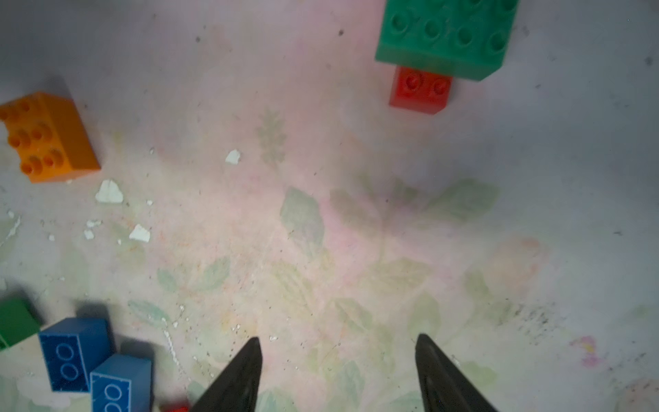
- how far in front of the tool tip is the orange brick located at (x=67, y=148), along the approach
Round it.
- 9 cm from the fingertips.
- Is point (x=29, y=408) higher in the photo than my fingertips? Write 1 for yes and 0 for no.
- 0.
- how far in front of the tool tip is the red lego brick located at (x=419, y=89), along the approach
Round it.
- 9 cm from the fingertips.
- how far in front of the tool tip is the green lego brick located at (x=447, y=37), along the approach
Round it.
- 8 cm from the fingertips.
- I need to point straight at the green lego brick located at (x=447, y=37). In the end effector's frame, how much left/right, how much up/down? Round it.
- Move 6 cm right and 11 cm up.
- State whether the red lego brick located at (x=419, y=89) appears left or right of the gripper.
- The red lego brick located at (x=419, y=89)? right.
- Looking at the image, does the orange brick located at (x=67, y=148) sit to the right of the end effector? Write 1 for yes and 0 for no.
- 0
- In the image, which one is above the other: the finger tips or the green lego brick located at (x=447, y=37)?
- The green lego brick located at (x=447, y=37) appears above the finger tips in the image.
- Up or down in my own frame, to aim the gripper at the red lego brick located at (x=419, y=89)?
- Go up.
